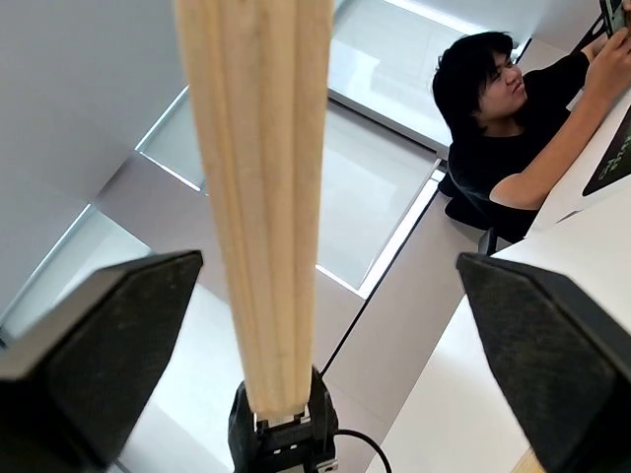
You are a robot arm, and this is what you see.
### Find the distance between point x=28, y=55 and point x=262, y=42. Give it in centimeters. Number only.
173

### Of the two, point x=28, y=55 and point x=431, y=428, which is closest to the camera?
point x=431, y=428

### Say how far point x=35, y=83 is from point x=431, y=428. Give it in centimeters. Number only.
189

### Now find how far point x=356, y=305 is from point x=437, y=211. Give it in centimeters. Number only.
74

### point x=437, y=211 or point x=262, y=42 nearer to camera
point x=262, y=42

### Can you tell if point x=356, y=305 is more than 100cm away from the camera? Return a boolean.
true

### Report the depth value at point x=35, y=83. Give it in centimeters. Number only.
125

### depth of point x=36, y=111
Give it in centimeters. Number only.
132

